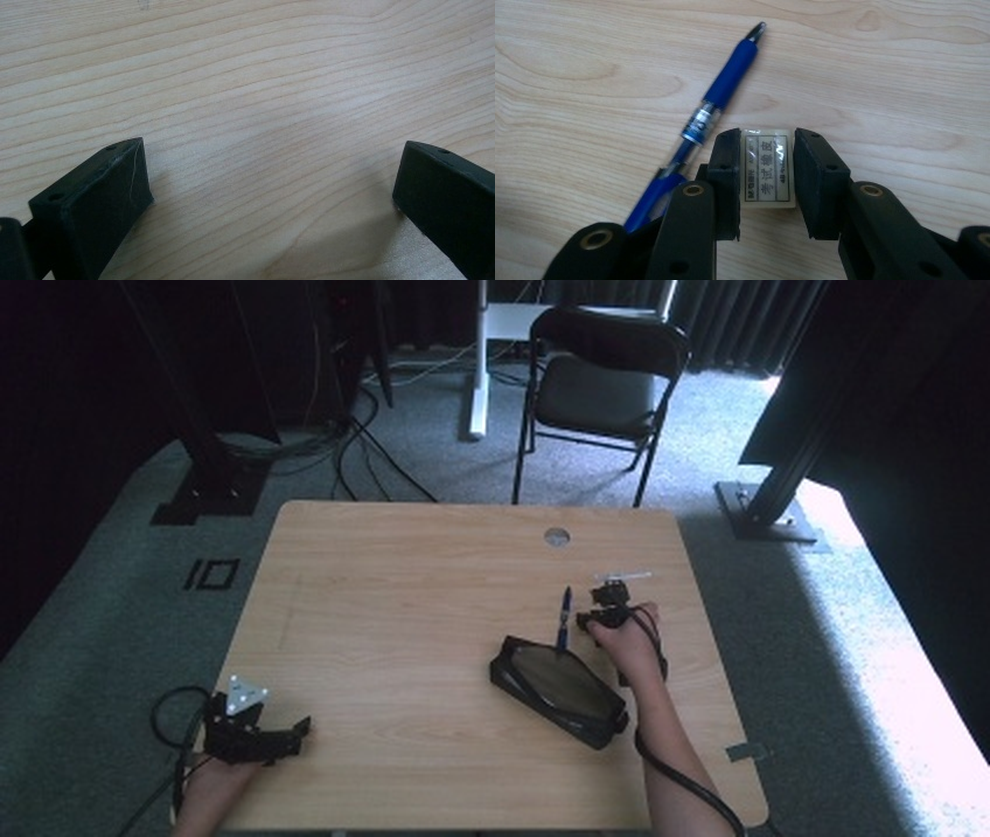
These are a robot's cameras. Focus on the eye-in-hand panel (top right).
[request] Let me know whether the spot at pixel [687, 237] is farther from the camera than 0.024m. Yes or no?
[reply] Yes.
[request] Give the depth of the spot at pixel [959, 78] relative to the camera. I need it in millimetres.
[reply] 120mm.
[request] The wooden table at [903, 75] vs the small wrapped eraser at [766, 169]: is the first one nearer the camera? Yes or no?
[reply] No.
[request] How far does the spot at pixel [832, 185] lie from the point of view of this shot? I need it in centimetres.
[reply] 7.3cm.
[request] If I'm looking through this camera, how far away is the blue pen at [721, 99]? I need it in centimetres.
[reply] 12.1cm.
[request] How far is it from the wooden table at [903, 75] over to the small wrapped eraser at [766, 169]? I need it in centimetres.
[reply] 8.8cm.
